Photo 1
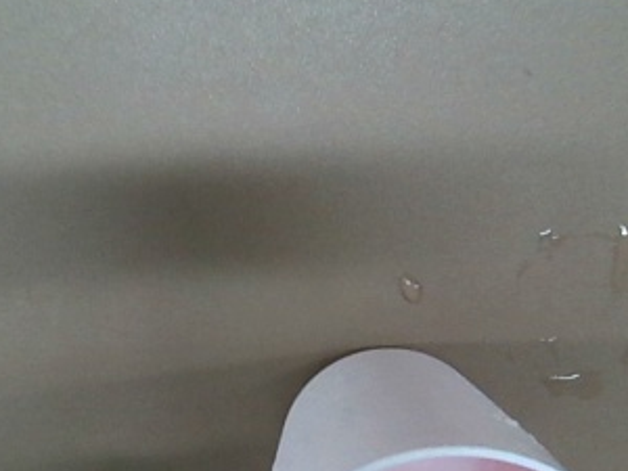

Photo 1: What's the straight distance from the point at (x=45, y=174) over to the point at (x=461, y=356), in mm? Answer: ~119 millimeters
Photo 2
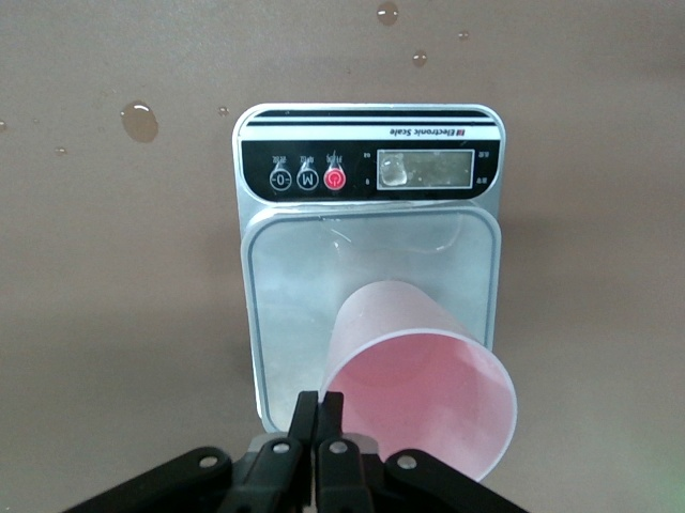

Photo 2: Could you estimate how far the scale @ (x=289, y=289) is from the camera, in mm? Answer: ~231 millimeters
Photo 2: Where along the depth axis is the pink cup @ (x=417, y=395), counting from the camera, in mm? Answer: ~219 millimeters
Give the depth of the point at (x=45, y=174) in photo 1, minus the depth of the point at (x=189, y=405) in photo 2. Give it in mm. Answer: -85 millimeters
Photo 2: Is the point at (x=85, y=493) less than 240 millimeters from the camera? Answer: No
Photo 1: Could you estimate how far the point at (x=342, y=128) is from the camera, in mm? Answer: ~205 millimeters
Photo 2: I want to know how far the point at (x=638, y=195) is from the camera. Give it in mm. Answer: ~267 millimeters
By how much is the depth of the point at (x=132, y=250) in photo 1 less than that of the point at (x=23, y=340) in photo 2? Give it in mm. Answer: 53 millimeters
